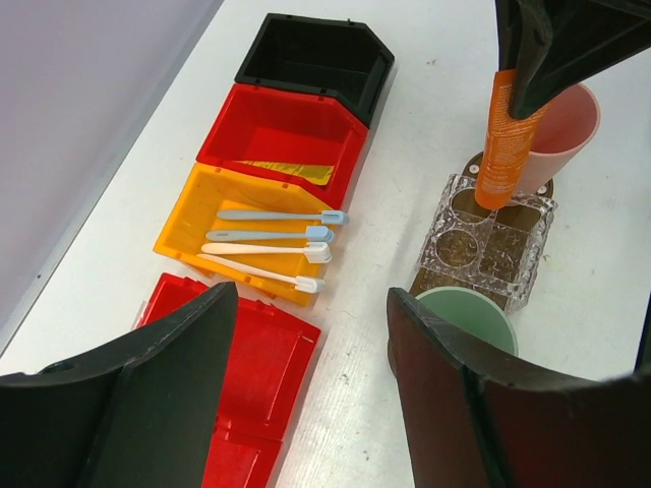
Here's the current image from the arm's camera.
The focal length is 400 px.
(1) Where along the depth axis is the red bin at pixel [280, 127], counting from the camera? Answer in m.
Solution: 0.562 meters
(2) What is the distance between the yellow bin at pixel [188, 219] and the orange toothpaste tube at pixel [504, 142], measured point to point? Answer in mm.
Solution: 363 millimeters
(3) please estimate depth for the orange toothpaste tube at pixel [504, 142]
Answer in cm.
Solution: 25.5 centimeters
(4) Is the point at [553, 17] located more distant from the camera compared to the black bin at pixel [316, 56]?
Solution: No
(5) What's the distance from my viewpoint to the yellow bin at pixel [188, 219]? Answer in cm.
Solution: 48.5 centimeters
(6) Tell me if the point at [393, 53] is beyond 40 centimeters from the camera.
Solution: Yes
